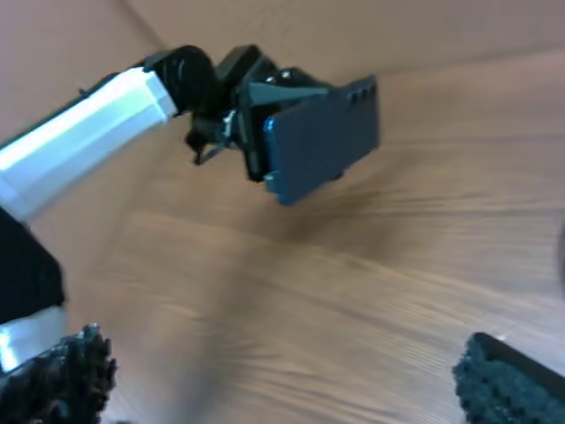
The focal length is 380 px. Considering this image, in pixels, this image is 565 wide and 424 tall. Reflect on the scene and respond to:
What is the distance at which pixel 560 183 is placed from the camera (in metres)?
0.431

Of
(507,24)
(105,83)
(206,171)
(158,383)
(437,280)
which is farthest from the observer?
(206,171)

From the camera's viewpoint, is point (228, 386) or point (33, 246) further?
point (228, 386)

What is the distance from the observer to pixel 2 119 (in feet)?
2.752

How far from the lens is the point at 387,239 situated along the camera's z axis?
525 millimetres

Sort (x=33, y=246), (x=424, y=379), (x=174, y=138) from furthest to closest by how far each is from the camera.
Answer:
(x=174, y=138) → (x=424, y=379) → (x=33, y=246)

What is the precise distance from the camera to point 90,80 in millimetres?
944

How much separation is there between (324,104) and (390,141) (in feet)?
1.096

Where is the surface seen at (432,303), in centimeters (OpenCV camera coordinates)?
(17.6, 10.7, 44.4)

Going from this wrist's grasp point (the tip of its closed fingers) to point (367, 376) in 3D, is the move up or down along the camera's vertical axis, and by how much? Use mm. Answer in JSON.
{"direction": "down", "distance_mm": 158}

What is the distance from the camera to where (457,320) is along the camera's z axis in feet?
1.372

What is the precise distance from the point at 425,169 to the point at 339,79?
1.137 feet

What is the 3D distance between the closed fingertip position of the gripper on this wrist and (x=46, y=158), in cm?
32.4

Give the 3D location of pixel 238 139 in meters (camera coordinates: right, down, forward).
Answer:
(-0.047, -0.078, 0.414)

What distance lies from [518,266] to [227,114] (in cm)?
36.0

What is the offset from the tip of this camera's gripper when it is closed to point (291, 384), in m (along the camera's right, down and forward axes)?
(0.010, 0.189, 0.399)

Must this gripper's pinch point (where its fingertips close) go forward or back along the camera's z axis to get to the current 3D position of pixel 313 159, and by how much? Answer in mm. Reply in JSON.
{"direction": "forward", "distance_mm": 229}

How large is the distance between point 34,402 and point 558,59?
0.669 meters

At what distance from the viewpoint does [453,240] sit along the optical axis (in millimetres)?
469

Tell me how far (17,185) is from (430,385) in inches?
17.28

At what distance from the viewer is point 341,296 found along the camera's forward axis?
519mm

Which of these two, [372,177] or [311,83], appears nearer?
[311,83]

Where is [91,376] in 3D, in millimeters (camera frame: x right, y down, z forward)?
(-43, 37, 85)

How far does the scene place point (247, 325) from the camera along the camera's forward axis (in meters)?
0.586

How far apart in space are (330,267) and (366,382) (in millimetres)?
166

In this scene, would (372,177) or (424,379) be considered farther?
(372,177)

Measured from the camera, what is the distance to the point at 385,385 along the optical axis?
427 millimetres
